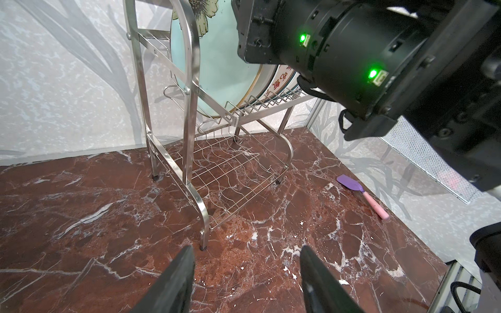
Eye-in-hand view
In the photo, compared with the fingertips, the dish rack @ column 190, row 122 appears higher.
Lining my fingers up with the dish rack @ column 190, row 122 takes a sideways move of 7.8 cm left.
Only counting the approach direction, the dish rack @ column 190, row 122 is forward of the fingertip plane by 17.4 cm.
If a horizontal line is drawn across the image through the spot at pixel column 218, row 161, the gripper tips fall below it.
